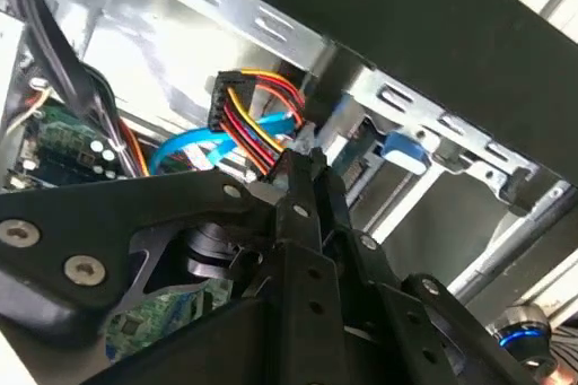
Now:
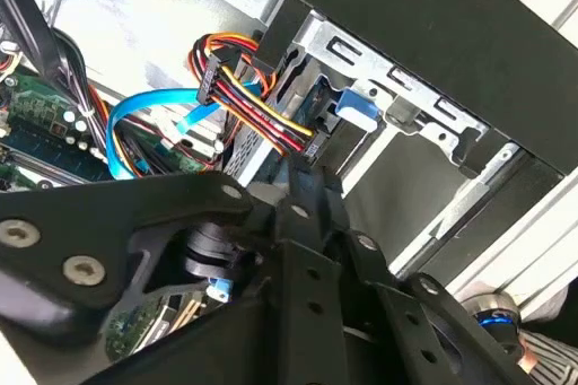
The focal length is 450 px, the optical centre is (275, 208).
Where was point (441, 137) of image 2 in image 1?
[489, 174]
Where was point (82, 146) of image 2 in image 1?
[110, 174]
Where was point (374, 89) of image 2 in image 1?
[421, 132]
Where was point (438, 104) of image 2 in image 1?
[489, 146]
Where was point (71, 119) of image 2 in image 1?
[99, 148]
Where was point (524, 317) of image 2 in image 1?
[554, 328]
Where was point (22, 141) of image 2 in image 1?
[50, 173]
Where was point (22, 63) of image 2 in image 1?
[49, 96]
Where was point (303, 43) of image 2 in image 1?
[351, 91]
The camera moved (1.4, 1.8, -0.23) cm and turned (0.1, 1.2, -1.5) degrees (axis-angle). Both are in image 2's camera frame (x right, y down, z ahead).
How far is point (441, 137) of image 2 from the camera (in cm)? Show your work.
Match in image 1: (489, 174)
Lens distortion: small
Without the rotation = (489, 174) rotated by (-0.1, -1.2, 1.5) degrees = (478, 181)
Disparity in y = 181 − 137 = 44 px
Pixels from centre = 181 − 208 = -27 px
Depth = (focal length × move down − pixels from centre × move ahead) / disparity = (450 × 1.8 − (-27) × (-0.23)) / 44 = (810 − 6.21) / 44 = 803.79 / 44 = 18.3 cm
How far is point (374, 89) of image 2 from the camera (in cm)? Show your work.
Match in image 1: (421, 132)
Lens distortion: small
Without the rotation = (421, 132) rotated by (-0.1, -1.2, 1.5) degrees = (413, 137)
Disparity in y = 137 − 89 = 48 px
Pixels from centre = 137 − 208 = -71 px
Depth = (focal length × move down − pixels from centre × move ahead) / disparity = (450 × 1.8 − (-71) × (-0.23)) / 48 = (810 − 16.33) / 48 = 793.67 / 48 = 16.5 cm
